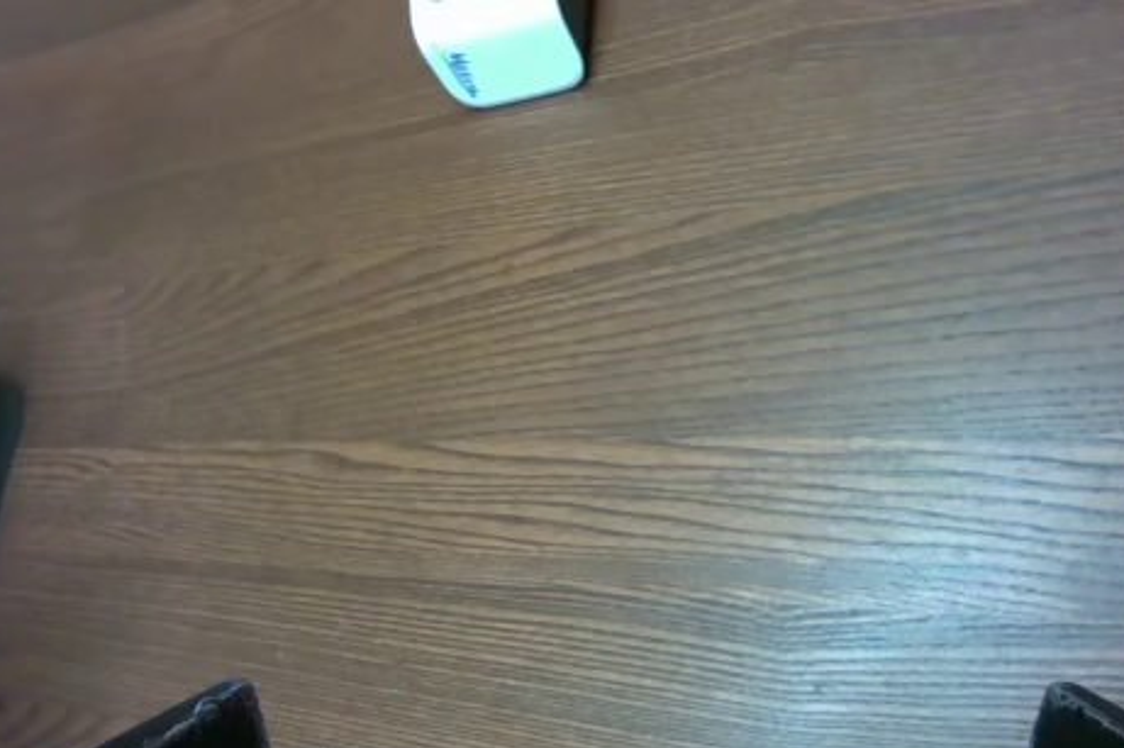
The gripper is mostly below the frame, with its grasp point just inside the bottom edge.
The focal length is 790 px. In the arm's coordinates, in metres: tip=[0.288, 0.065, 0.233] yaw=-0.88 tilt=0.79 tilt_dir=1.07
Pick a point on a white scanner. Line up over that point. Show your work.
White scanner: at (501, 47)
Where the gripper would land: (857, 689)
Error right in the image ≈ -0.164 m
Error up in the image ≈ 0.334 m
Image right, in the arm's axes = (cos(yaw), sin(yaw)) = (cos(-0.88), sin(-0.88)) = (0.637, -0.771)
Image up, in the arm's axes = (-sin(yaw), cos(yaw)) = (0.771, 0.637)
Move = error right × image right + error up × image up = -0.164 × (0.637, -0.771) + 0.334 × (0.771, 0.637) = (0.153, 0.339) m
Goal = tip + move = (0.288, 0.065) + (0.153, 0.339) = (0.441, 0.404) m
Distance to move = √(0.153² + 0.339²) = 0.372 m
Already lined up (within 0.02 m)? 0.372 ≥ 0.02, so no
